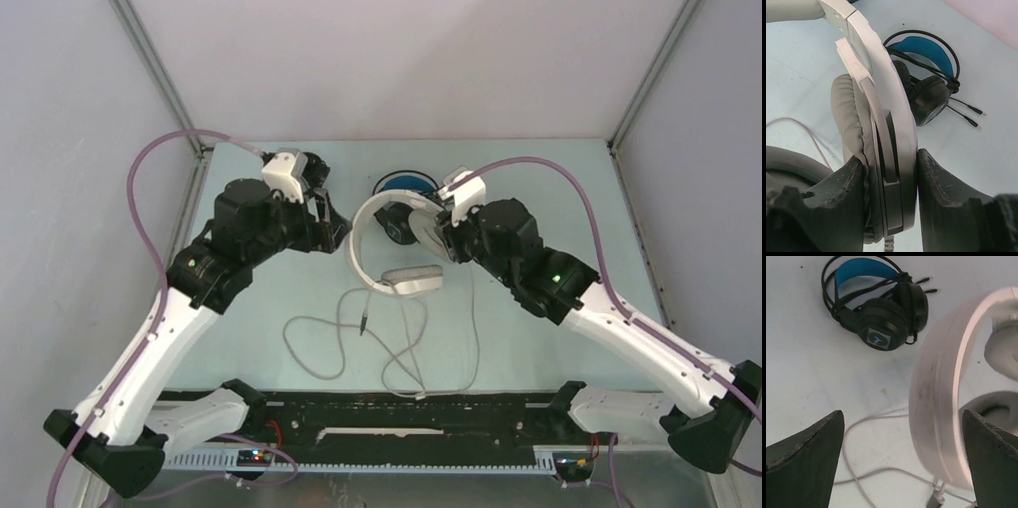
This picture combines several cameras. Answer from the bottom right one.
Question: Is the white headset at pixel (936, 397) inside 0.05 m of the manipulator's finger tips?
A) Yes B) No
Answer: A

